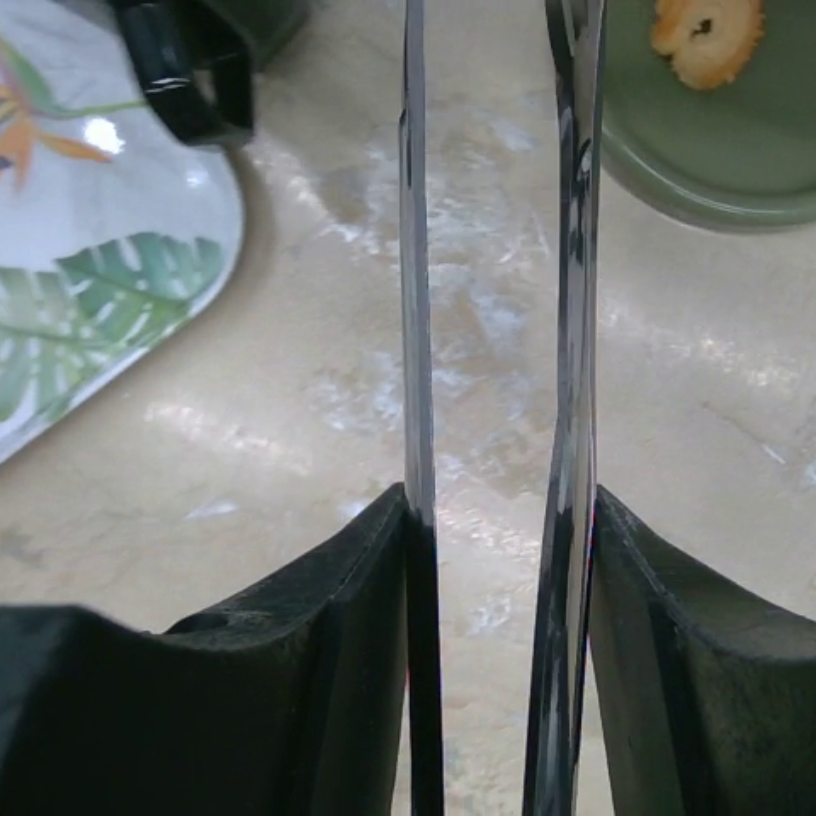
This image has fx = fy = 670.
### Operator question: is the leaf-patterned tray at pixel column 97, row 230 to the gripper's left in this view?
Yes

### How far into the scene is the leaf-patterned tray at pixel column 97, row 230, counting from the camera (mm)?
269 mm

